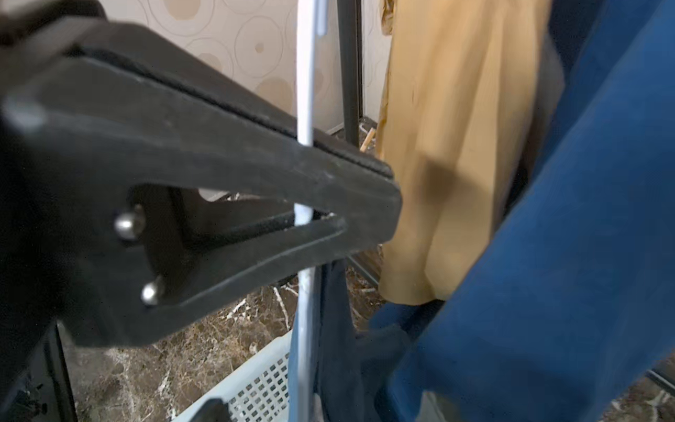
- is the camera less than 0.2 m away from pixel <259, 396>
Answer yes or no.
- no
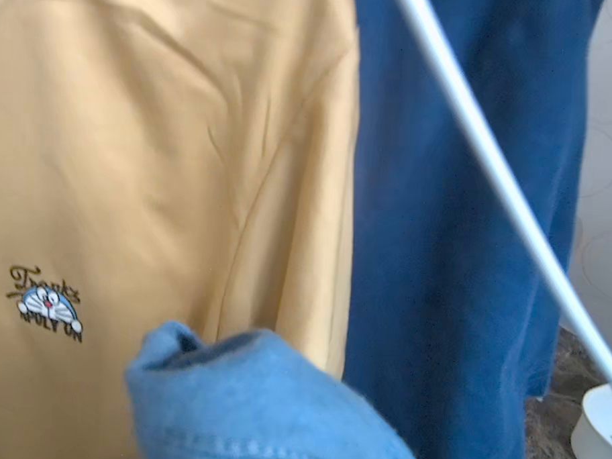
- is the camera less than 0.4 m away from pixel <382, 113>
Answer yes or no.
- yes
